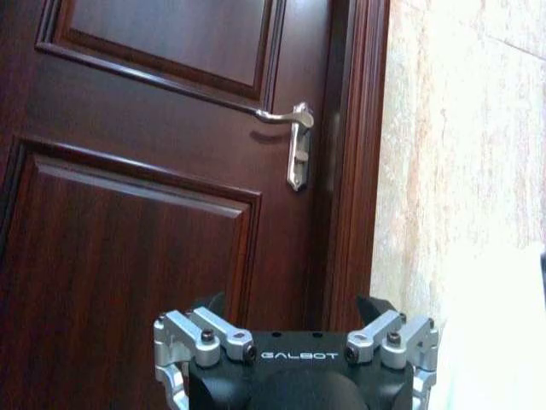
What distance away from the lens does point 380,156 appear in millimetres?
529

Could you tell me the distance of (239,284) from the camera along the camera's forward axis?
0.552 metres

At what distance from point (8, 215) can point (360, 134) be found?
24.74 inches

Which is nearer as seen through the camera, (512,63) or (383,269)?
(383,269)

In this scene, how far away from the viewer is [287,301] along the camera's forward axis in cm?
56.7

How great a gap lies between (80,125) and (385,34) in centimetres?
59.3

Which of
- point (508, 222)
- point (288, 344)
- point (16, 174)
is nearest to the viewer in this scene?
point (288, 344)

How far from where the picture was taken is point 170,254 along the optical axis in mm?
531

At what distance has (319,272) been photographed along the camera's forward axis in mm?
520

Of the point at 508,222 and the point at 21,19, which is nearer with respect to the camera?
the point at 21,19

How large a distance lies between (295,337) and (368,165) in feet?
1.347

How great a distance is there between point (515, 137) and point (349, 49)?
399 mm

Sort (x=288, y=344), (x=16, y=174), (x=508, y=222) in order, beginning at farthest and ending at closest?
1. (x=508, y=222)
2. (x=16, y=174)
3. (x=288, y=344)

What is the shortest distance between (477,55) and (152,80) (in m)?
0.689

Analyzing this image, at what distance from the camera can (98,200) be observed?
0.513 m

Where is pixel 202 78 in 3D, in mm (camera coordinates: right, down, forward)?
(-154, -201, 575)

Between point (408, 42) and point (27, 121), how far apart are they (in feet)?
2.410

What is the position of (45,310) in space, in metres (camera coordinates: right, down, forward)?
(-0.402, 0.134, 0.481)

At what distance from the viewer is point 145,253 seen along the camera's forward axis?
20.55 inches

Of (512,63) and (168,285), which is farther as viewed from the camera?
(512,63)

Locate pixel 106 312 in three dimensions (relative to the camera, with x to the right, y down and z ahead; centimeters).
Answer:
(-30.8, 14.1, 50.0)

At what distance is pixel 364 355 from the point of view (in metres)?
0.124

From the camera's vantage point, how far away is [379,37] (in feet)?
1.750
